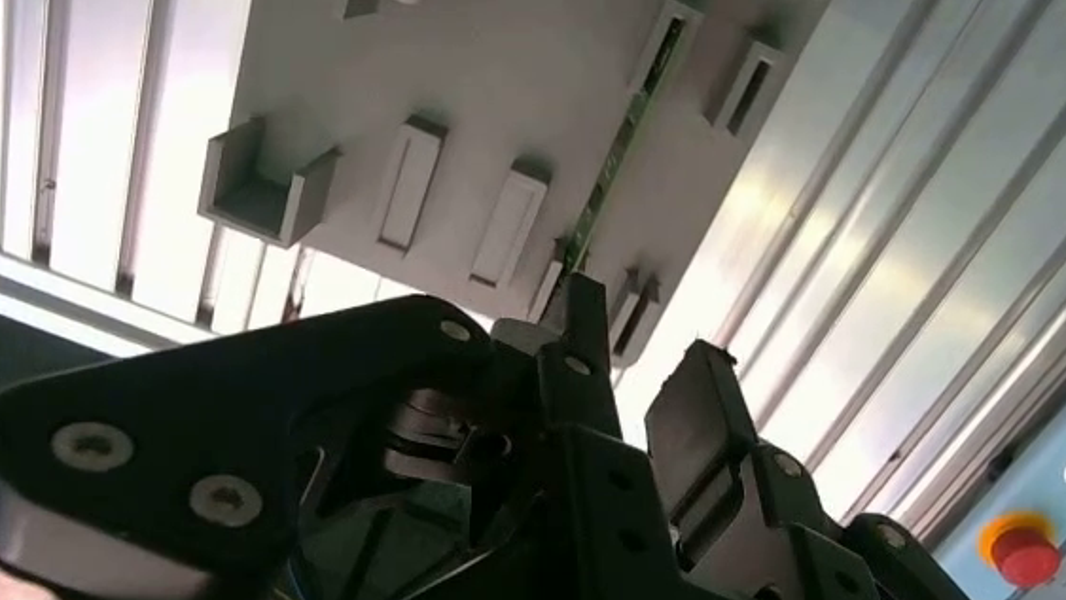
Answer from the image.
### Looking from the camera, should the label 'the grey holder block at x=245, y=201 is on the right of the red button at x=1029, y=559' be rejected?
yes

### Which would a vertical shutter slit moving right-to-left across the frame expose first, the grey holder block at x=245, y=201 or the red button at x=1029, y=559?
the red button

